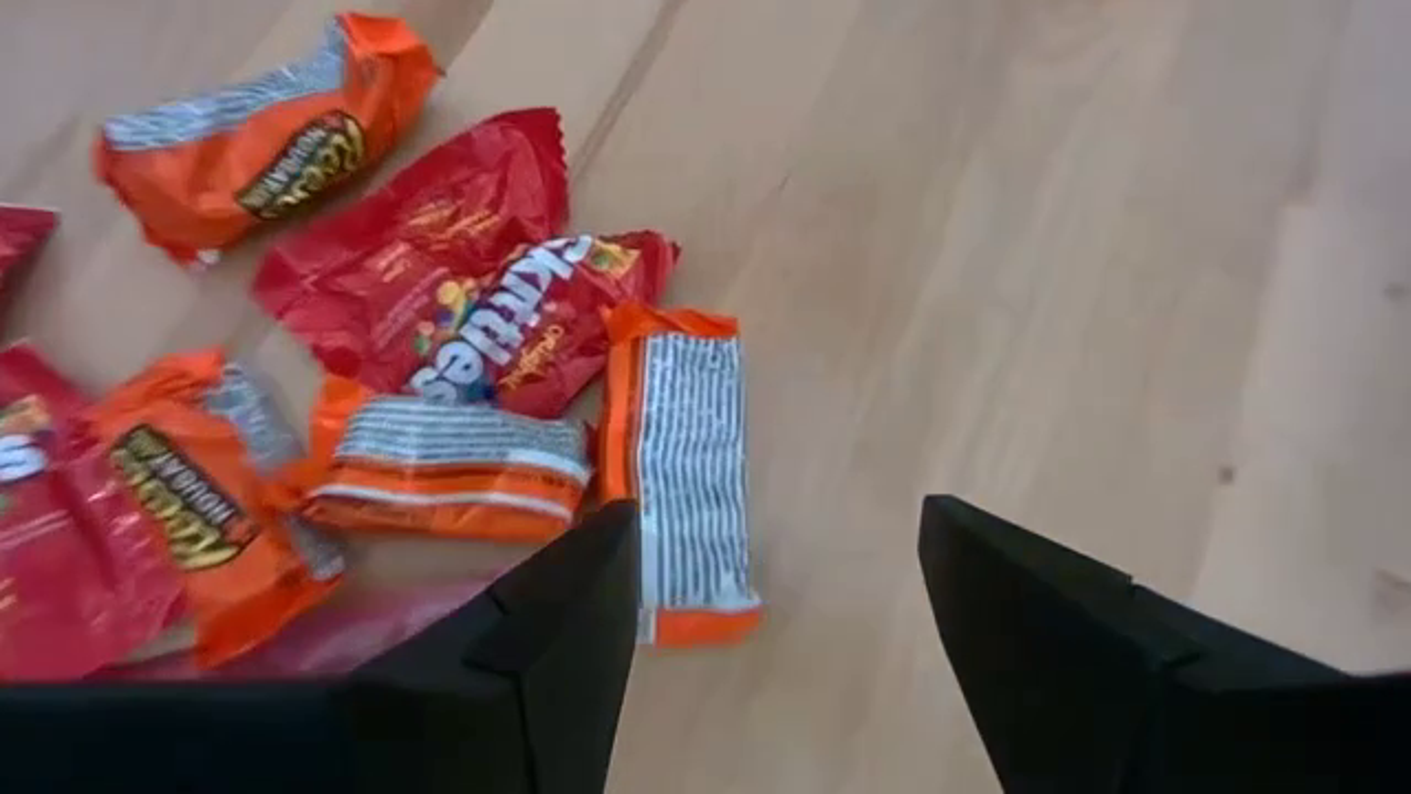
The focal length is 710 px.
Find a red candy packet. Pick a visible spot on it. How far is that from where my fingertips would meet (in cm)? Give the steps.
Where the fingertips would meet: pixel (780, 522), depth ≈ 10.9 cm
Red candy packet: pixel (369, 279), depth ≈ 16.5 cm
Forward = object depth − fingertip depth = 16.5 − 10.9 = 5.6 cm
Right of the fingertips ≈ -9.0 cm
Down from the fingertips ≈ -4.7 cm
Straight-line distance = √(forward² + right² + down²) = √(5.6² + (-9.0)² + (-4.7)²) = 11.6 cm
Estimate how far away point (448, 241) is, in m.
0.168
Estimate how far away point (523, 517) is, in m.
0.147
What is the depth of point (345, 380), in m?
0.162
